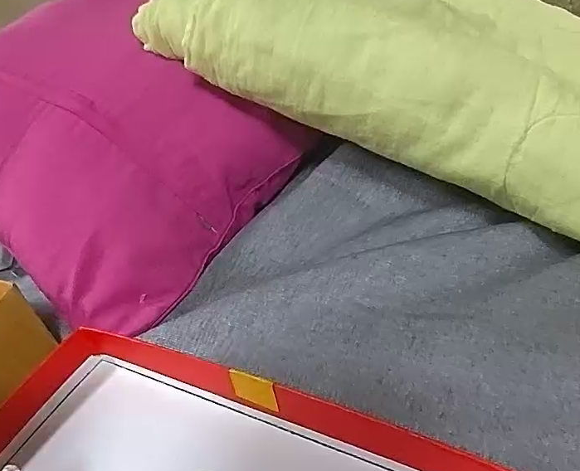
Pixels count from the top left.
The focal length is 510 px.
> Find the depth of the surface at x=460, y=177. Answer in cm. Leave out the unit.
32.1
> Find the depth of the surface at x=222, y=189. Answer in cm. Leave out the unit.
38.0
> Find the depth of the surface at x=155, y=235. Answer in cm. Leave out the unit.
34.5
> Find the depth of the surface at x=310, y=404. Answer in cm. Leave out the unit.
19.9
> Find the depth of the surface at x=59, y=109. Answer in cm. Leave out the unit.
36.9
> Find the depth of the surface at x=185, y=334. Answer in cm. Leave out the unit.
29.3
